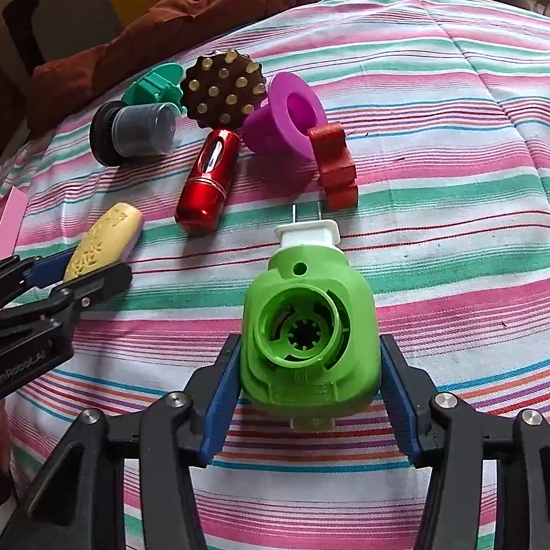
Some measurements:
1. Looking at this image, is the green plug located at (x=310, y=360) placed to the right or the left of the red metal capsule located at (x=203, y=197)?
right
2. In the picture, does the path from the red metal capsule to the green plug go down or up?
down
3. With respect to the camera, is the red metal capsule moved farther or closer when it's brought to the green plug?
closer
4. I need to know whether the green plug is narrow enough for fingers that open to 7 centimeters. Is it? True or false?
true
